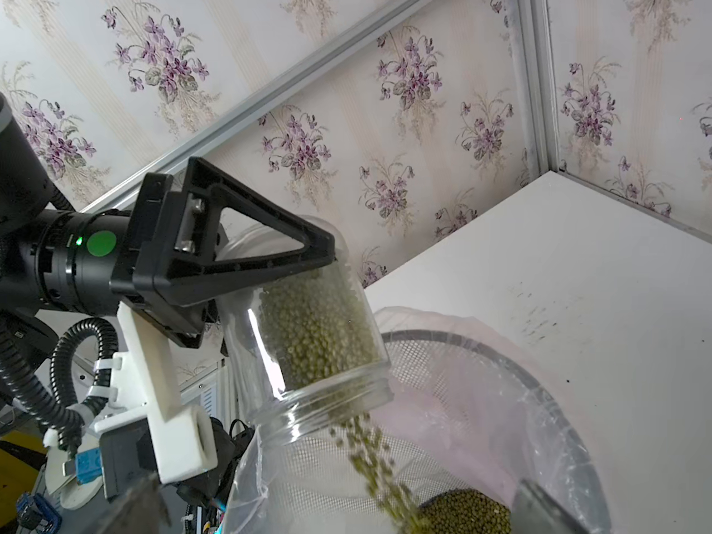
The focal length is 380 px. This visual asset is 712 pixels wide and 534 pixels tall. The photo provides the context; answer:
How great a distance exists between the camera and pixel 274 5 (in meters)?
0.56

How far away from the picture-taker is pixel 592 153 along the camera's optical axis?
28.51 inches

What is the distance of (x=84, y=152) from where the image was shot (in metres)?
0.57

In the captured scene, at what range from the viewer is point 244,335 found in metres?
0.19

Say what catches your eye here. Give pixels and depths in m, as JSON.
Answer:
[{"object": "jar", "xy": [314, 337], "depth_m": 0.188}]

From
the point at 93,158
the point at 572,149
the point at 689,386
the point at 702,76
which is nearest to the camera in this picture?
the point at 689,386

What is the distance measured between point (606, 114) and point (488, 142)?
0.633 feet

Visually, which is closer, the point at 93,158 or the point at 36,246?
the point at 36,246

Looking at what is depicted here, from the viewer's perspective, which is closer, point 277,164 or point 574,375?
point 574,375

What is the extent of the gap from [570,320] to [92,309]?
576 millimetres

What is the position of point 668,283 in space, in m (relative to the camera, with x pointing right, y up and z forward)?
(0.420, -0.023, 0.537)

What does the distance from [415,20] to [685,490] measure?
666mm

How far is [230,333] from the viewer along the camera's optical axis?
196 millimetres

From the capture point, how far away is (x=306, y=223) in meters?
0.20

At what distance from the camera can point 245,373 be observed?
7.56 inches

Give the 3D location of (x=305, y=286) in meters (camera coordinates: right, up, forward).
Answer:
(-0.027, -0.010, 0.197)

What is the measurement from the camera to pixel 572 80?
0.69m

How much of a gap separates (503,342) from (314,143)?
514 mm
